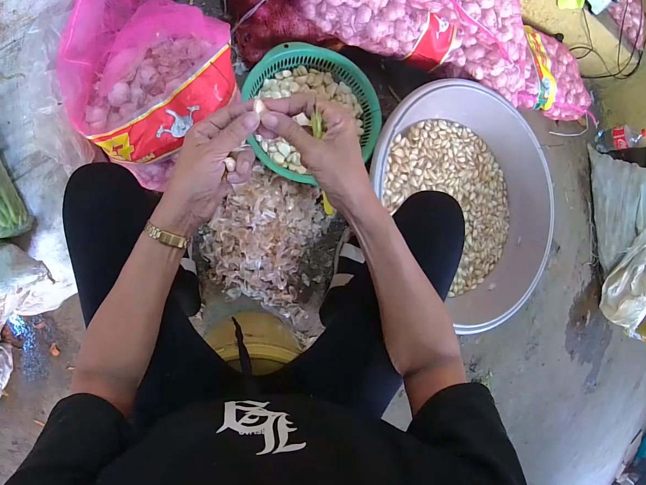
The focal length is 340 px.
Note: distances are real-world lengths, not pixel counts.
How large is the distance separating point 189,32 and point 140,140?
8.16 inches

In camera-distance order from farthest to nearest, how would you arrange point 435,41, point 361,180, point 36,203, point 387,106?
point 387,106 → point 435,41 → point 36,203 → point 361,180

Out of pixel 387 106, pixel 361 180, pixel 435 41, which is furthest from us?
pixel 387 106

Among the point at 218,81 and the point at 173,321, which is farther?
the point at 218,81

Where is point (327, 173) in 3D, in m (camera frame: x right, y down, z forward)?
(0.006, -0.064, 0.315)

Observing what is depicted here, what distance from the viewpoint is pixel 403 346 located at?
36.0cm

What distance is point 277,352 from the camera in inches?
20.59

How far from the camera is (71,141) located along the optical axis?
0.405 m

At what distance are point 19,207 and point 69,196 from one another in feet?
0.535

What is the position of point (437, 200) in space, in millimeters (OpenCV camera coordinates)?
(155, -52, 434)

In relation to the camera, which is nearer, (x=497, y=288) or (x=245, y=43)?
(x=245, y=43)

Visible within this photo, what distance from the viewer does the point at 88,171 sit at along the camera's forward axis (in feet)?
1.075

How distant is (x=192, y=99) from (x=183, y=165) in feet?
0.783

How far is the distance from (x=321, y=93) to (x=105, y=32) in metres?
0.497

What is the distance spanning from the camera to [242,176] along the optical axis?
1.063 feet

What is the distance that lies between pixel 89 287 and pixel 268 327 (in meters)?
0.474

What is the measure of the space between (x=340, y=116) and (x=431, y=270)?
0.227 meters

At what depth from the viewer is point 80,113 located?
39.7 cm

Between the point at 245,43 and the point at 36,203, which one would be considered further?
the point at 245,43

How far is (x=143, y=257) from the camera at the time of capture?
0.286 metres

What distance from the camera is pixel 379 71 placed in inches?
34.07

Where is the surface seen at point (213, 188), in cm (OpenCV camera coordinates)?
(-10.2, -5.1, 30.4)

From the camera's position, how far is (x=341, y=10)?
58.4 cm
